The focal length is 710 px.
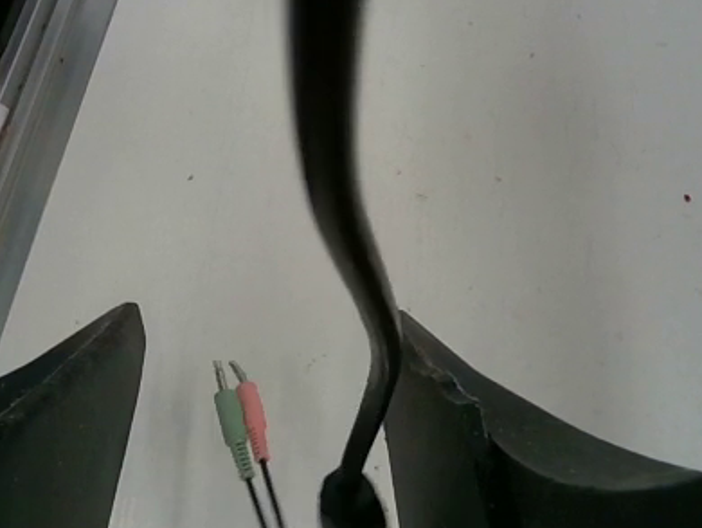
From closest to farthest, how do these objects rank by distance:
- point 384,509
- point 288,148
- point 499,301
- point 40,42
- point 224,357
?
point 384,509
point 224,357
point 499,301
point 288,148
point 40,42

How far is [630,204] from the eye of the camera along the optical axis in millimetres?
396

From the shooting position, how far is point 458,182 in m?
0.395

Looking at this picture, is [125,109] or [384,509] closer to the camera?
[384,509]

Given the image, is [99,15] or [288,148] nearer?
[288,148]

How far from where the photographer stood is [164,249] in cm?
36.6

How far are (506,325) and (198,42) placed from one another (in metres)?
0.251

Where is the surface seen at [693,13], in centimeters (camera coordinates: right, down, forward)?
(21.8, -16.0, 46.3)

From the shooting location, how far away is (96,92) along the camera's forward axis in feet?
1.341

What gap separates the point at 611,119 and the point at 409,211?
0.137 metres

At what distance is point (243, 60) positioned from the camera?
1.398 feet

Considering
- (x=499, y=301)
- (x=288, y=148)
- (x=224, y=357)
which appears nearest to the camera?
(x=224, y=357)

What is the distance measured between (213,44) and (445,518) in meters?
0.388

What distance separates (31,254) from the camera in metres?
0.359

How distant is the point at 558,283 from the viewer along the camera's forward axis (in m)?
0.371

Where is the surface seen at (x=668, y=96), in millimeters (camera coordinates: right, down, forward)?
(188, -100, 432)

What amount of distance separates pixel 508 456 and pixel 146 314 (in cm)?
29.8

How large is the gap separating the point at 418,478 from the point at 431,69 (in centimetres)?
35.4

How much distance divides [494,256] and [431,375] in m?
0.278

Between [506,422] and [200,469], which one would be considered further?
[200,469]

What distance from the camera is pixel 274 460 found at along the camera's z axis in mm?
322

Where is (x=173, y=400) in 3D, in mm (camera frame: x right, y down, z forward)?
(-84, 65, 331)

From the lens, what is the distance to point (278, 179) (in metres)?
0.390
